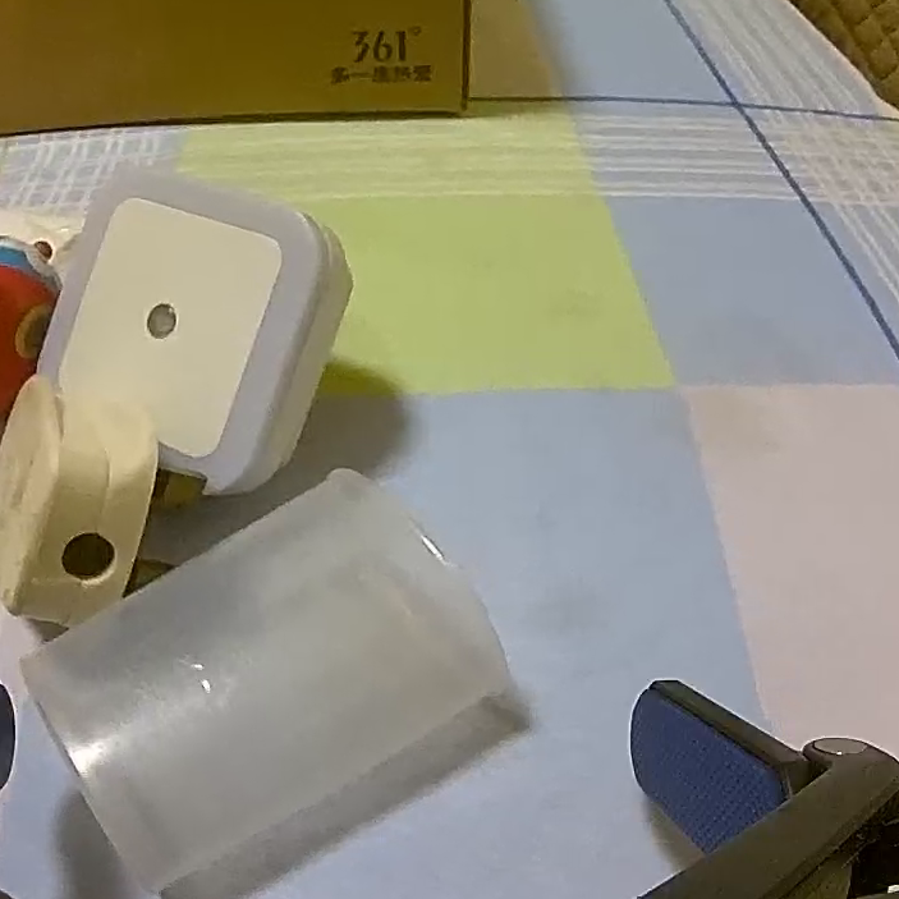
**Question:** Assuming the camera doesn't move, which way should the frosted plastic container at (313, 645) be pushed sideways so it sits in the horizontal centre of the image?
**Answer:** right

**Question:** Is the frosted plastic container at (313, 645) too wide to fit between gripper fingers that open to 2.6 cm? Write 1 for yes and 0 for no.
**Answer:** 1

